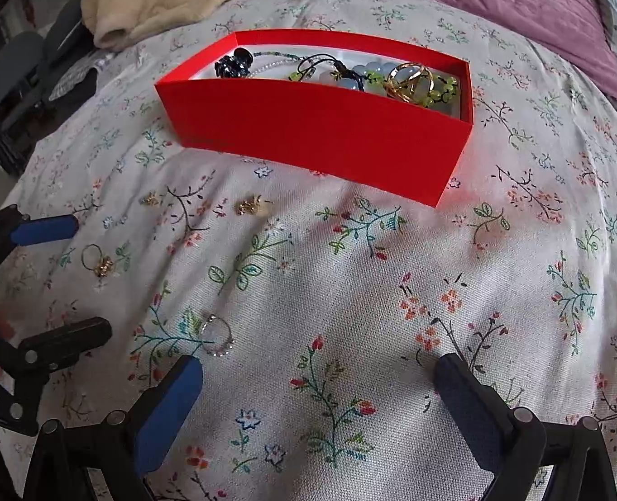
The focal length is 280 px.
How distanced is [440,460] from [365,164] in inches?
5.51

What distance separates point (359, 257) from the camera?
12.4 centimetres

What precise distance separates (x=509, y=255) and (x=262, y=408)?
135 millimetres

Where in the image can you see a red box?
[310,126]

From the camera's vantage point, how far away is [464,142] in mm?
100

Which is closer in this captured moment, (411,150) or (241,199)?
(411,150)

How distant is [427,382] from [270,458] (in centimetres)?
7.0

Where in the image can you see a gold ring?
[98,262]

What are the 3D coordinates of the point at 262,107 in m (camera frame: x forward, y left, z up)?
(0.130, 0.024, 0.074)

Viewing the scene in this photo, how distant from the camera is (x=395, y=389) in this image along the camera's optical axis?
9.3 centimetres

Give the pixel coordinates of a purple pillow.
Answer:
(532,13)

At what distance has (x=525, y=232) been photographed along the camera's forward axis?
118 millimetres

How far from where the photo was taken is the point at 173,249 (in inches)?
5.37

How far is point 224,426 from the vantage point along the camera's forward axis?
3.67 inches

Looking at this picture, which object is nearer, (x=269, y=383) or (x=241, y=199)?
(x=269, y=383)

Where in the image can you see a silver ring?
[216,334]

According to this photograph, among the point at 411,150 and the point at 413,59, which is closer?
the point at 411,150

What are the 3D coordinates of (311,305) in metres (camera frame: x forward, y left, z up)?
(0.116, -0.001, -0.023)

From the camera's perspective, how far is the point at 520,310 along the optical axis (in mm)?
101

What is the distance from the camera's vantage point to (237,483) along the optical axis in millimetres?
80

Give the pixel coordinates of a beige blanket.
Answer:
(170,5)

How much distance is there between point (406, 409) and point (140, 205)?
0.611 ft
